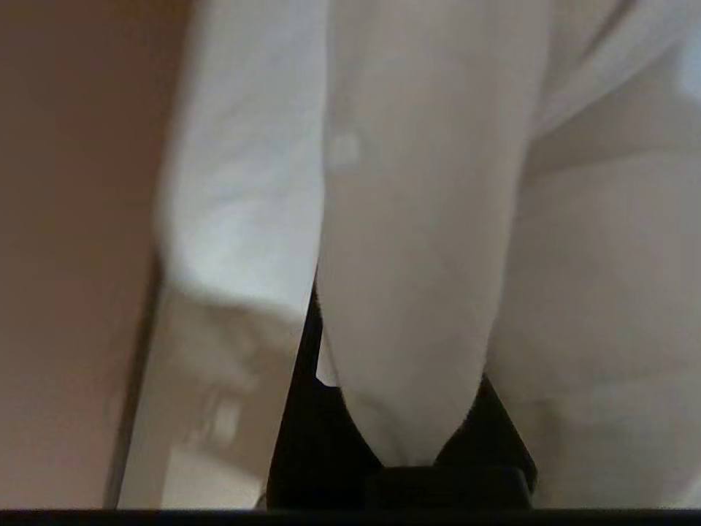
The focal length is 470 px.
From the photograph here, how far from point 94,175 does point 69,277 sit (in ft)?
0.81

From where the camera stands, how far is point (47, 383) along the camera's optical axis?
1087 mm

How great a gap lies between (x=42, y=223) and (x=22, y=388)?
0.38m

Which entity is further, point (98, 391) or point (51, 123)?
point (98, 391)

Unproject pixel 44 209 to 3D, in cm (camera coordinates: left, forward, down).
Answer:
(67.9, 102.4, -11.9)

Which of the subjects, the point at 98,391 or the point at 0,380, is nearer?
the point at 0,380

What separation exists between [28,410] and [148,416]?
0.31 metres

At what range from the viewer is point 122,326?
47.89 inches

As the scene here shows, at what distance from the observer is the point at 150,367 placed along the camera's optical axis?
1.34 metres

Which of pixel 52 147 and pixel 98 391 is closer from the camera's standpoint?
pixel 52 147

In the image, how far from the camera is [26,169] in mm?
985

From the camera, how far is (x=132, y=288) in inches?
48.09

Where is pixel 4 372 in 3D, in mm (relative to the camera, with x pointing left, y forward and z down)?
(761, 1008, 242)

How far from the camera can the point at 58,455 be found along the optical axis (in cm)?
107.2

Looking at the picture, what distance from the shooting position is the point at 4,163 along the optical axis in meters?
0.95

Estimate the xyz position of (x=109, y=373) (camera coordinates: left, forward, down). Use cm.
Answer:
(63.0, 120.7, 28.9)

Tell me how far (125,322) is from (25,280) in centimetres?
26.6

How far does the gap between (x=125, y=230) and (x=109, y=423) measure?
514 millimetres

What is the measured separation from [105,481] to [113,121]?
937 millimetres

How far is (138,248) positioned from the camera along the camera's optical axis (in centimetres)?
121.4

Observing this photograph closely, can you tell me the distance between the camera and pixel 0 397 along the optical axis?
1.01 meters
